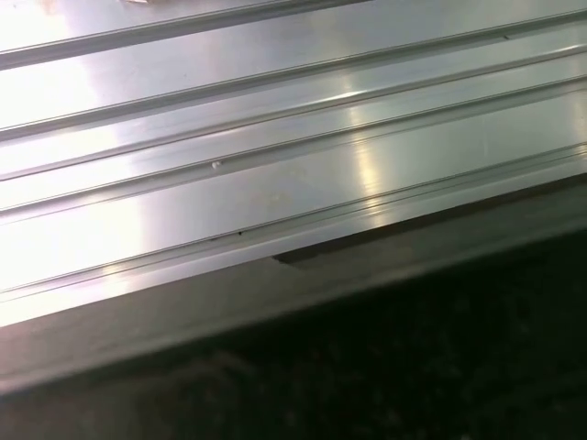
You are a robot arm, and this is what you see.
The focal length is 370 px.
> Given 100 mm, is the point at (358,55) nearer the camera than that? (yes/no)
No
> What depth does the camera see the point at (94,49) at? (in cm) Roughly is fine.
19 cm
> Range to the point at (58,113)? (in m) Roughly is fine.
0.18 m
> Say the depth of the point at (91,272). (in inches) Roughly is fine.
7 in
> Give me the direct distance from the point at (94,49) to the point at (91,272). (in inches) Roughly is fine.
5 in
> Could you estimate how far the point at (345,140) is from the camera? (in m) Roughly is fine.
0.20 m
